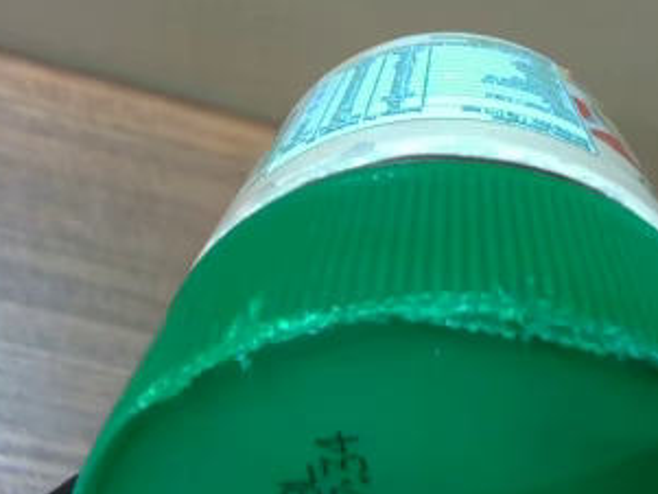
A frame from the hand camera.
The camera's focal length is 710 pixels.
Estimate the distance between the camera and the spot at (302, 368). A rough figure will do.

2 inches.

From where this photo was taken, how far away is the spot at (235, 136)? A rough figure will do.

12 inches.

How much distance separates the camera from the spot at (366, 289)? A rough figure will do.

2 inches.

